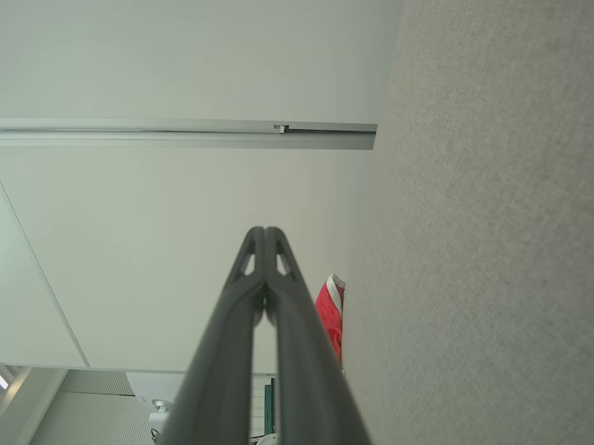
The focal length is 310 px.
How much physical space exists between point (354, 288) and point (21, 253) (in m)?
1.032

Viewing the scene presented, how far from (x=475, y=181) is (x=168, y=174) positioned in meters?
0.719

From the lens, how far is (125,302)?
102.1 cm

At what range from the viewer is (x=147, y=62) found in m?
0.617

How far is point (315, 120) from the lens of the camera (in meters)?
0.717

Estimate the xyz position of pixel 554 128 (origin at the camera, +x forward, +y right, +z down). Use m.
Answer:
(0.155, 0.126, -0.046)

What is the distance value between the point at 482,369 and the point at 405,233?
13.7 centimetres

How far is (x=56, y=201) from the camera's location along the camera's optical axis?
78.2 cm

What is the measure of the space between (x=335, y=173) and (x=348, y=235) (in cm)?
20.5

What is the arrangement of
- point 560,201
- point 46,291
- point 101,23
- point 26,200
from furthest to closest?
point 46,291, point 26,200, point 101,23, point 560,201

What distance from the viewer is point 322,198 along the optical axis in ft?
2.739

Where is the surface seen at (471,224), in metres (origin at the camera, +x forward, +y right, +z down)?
(0.214, 0.117, 0.001)

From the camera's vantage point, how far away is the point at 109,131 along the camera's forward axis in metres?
0.693

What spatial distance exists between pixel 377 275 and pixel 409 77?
22.8cm

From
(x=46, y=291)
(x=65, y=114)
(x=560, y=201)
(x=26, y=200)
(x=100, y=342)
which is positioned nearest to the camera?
(x=560, y=201)

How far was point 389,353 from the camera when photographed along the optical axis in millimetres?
347

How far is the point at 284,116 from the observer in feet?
2.314

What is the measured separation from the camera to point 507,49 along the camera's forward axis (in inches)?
7.17

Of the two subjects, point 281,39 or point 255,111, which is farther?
point 255,111

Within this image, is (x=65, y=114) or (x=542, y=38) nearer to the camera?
(x=542, y=38)

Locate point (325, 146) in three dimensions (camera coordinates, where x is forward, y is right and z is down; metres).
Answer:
(0.754, 0.070, -0.189)

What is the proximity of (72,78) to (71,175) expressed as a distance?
250 mm

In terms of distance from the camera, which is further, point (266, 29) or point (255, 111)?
point (255, 111)
